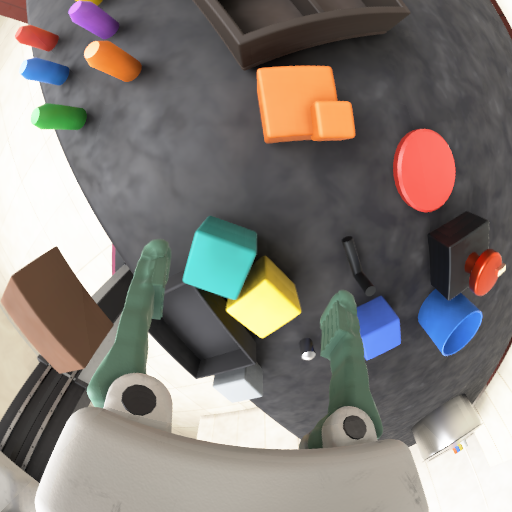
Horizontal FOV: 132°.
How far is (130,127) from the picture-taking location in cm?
16.9

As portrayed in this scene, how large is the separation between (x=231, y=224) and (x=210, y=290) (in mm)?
64

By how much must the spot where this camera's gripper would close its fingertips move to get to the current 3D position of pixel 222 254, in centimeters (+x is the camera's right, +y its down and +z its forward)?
(-2.3, -1.9, 3.5)

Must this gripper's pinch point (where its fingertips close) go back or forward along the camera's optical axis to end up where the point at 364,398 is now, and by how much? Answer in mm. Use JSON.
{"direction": "back", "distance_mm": 70}

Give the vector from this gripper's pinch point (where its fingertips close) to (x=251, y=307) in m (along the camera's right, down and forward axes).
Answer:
(-0.001, 0.027, 0.056)

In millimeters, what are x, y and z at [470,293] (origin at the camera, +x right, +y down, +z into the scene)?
(368, 64, 251)

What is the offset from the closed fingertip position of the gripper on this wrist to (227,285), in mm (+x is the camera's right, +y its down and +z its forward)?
(-21, 6, 47)

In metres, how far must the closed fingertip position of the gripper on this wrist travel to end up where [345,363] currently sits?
0.071

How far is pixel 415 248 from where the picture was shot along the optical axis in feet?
0.720

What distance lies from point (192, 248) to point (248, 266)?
46 millimetres

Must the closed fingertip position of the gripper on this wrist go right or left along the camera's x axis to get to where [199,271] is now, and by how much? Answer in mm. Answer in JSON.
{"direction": "left", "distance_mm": 43}

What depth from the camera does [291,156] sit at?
18.4 centimetres

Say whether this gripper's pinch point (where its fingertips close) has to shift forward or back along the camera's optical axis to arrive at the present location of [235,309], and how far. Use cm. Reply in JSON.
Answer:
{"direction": "forward", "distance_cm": 5.7}

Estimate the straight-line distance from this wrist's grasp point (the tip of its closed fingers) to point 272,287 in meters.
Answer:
0.051

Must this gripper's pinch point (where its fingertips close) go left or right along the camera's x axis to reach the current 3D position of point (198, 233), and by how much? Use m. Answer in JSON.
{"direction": "left", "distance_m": 0.041}

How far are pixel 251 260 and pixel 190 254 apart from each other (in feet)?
0.159

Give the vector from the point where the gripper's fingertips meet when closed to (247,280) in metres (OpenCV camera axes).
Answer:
(-0.005, 0.004, 0.071)

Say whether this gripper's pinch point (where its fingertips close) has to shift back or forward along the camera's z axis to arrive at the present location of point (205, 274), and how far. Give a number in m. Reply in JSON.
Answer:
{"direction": "forward", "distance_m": 0.042}

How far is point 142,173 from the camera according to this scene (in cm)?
18.9

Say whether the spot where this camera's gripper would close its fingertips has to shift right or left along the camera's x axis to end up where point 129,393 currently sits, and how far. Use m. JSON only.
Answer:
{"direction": "left", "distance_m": 0.030}
